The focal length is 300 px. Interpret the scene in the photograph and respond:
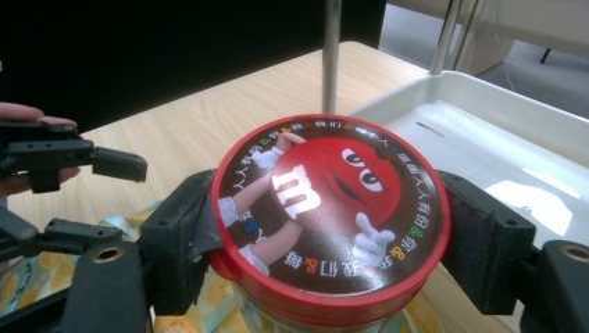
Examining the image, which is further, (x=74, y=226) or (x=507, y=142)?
(x=507, y=142)

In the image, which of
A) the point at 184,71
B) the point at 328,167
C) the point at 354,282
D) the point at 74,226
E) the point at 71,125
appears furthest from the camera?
the point at 184,71

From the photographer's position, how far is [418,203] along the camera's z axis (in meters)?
0.080

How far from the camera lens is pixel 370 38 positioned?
4.005 ft

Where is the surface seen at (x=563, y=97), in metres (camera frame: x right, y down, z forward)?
(1.513, -0.385, 1.685)

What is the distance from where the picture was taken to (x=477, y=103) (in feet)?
1.111

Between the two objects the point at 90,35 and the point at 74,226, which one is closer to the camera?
the point at 74,226

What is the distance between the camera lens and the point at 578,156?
282mm

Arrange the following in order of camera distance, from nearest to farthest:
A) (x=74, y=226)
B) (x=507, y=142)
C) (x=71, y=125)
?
(x=74, y=226)
(x=71, y=125)
(x=507, y=142)

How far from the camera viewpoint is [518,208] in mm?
249

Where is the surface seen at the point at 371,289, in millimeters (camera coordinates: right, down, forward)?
(17, 27, 65)

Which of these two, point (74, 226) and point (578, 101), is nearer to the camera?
point (74, 226)

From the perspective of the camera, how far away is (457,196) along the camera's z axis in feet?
0.263

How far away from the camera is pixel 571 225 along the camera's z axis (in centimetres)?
23.7

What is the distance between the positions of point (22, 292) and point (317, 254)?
248mm

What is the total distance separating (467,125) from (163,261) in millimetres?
349

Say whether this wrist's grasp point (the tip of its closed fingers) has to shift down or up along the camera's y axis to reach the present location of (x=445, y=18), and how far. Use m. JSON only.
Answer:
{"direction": "up", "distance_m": 0.157}

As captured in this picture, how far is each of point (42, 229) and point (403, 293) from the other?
355mm

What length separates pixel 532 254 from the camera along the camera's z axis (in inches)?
2.69

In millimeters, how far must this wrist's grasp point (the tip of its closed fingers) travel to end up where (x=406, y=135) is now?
238

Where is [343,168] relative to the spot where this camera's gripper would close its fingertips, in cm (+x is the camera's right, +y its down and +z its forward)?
(0.5, -0.6, -2.6)

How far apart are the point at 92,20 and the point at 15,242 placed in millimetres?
631

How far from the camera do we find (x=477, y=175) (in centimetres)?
27.7

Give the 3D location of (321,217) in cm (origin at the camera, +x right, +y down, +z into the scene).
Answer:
(0.7, 1.3, 7.5)

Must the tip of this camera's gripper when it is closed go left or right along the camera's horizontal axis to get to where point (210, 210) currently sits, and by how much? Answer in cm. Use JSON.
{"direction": "left", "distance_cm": 3.0}

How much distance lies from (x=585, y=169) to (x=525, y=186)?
0.214ft

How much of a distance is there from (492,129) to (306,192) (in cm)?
32.5
